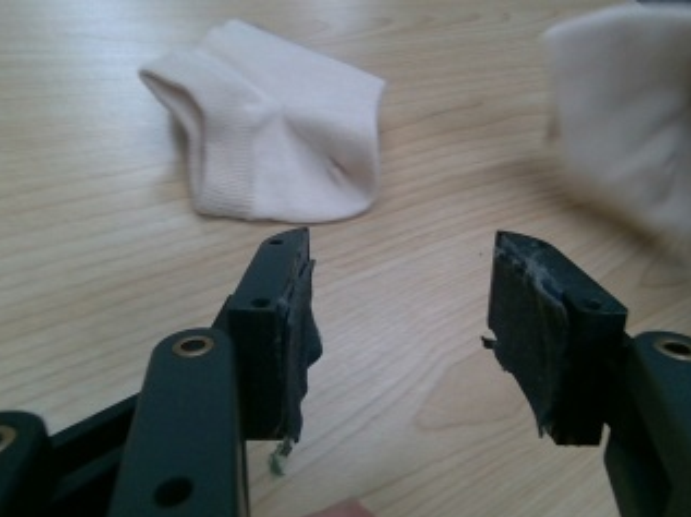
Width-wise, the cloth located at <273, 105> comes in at three inches.
